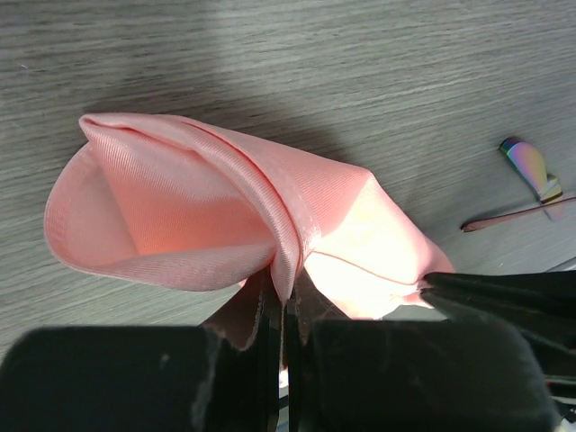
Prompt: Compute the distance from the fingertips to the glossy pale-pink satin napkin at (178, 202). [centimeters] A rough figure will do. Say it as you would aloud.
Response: five centimetres

